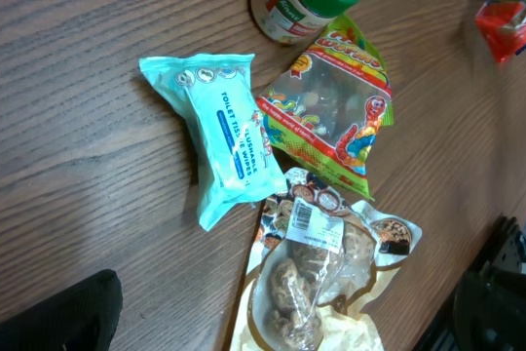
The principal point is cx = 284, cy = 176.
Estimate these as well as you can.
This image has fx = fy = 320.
### Output the position of the white printed label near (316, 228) relative to the camera: x, y, z in centimeters, axes x right, y down, z forward.
[2.8, 4.5, 27.2]

### Determine the vector, in centimeters, from the camera's origin to the barcode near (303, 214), with components along x right, y down, z forward.
[1.7, 3.3, 27.7]

### What are the coordinates, in centimeters, of the packet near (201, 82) in a camera-centered frame with axes x right, y down, z forward?
[-5.6, -6.4, 21.5]

